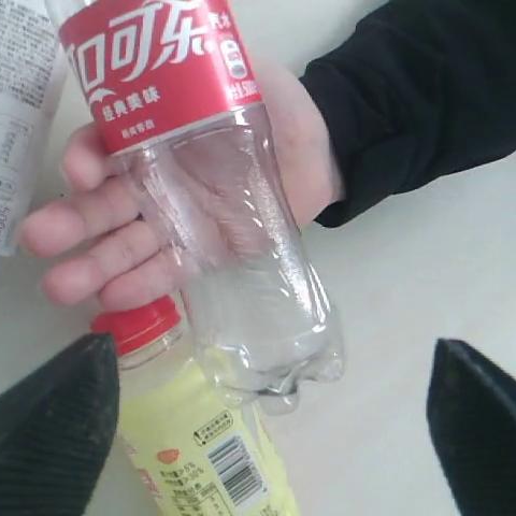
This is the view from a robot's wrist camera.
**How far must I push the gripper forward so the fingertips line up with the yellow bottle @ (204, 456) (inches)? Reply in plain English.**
Along the tool axis, the yellow bottle @ (204, 456) sits beyond the tool tip by 3.7 in.

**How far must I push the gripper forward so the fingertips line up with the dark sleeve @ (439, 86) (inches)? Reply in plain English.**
Along the tool axis, the dark sleeve @ (439, 86) sits beyond the tool tip by 8.1 in.

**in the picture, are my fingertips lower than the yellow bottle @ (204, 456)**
No.

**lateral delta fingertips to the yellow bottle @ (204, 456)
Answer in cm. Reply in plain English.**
Measured left/right from the fingertips, the yellow bottle @ (204, 456) sits 3.4 cm to the left.

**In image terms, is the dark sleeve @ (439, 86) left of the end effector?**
No

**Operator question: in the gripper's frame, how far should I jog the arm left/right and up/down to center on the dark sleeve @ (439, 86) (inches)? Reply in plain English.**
To line the gripper up with the dark sleeve @ (439, 86) in its own frame, it should move 3.5 in to the right and 1.8 in up.

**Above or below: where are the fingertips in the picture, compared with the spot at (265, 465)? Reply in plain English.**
The fingertips appear above the spot at (265, 465) in the picture.

